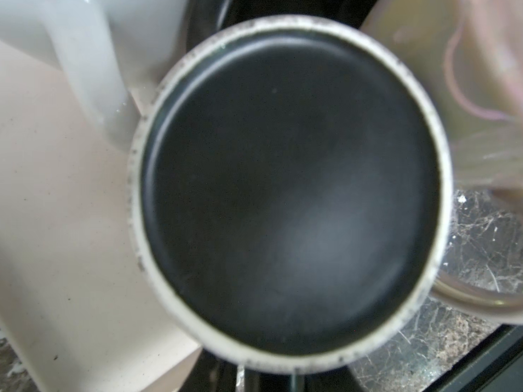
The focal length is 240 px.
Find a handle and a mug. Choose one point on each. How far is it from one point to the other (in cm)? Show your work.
Handle: pixel (74, 18), depth ≈ 6.8 cm
Mug: pixel (98, 21), depth ≈ 7.0 cm
Offset in the image plane ≈ 0.5 cm
Depth offset = 7.0 - 6.8 = 0.2 cm
Total distance = √(offset in the image plane² + depth offset²) = √(0.5² + 0.2²) = 0.5 cm
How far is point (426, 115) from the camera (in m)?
0.06
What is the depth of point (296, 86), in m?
0.06
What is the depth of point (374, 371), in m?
0.16
